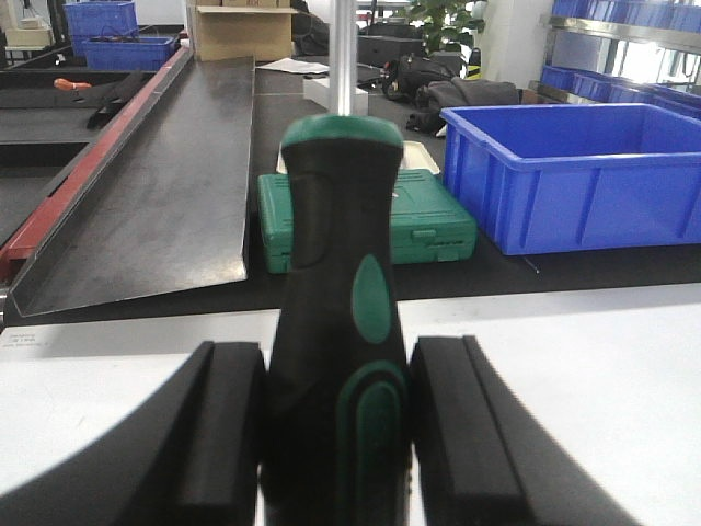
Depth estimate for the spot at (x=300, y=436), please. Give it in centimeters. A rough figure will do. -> 10 centimeters
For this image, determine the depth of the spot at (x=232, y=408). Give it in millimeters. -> 92 millimeters
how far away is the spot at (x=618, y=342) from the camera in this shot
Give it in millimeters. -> 767 millimeters
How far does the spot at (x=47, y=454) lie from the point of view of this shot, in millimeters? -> 575 millimeters
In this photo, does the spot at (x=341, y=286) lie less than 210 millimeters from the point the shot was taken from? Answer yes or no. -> yes
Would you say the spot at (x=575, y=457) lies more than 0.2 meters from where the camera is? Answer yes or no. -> yes
